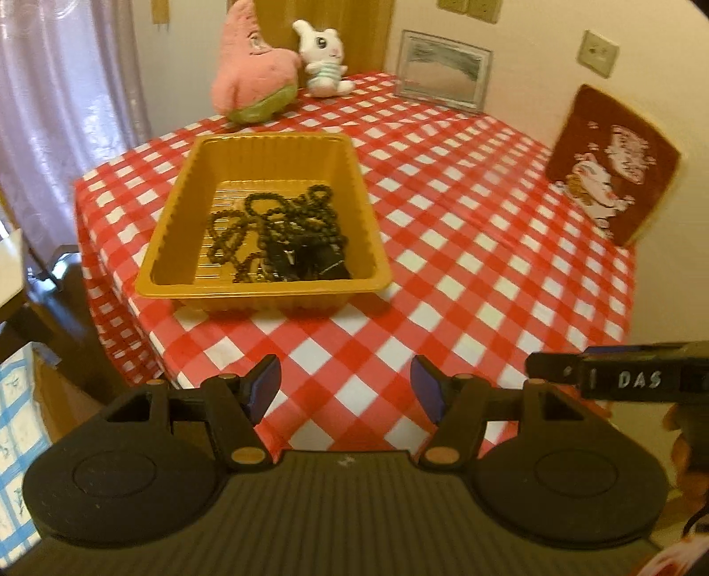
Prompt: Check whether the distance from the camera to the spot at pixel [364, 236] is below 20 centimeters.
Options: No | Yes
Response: No

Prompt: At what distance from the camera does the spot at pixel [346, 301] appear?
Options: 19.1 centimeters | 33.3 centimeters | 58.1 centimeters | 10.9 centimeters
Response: 33.3 centimeters

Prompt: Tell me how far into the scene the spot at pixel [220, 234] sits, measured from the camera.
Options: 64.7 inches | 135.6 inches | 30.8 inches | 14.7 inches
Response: 14.7 inches

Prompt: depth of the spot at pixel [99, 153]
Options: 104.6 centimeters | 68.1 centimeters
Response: 104.6 centimeters

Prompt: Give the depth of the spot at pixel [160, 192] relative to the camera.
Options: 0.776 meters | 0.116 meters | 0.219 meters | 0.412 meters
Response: 0.412 meters

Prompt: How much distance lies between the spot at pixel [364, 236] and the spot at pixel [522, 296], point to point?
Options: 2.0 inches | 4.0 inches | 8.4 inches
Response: 8.4 inches

